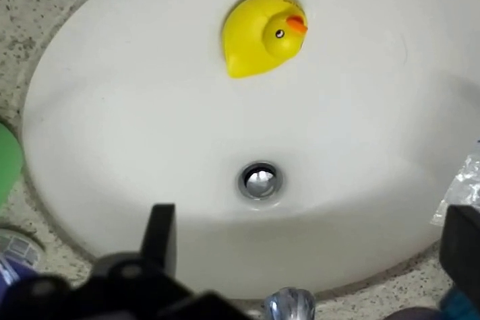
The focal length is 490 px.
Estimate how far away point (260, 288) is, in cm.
51.7
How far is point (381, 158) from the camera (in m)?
0.450
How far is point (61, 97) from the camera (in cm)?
39.0
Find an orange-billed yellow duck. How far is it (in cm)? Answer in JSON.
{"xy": [259, 37], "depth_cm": 37.3}
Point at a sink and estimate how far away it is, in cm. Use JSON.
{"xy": [143, 124], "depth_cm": 41.9}
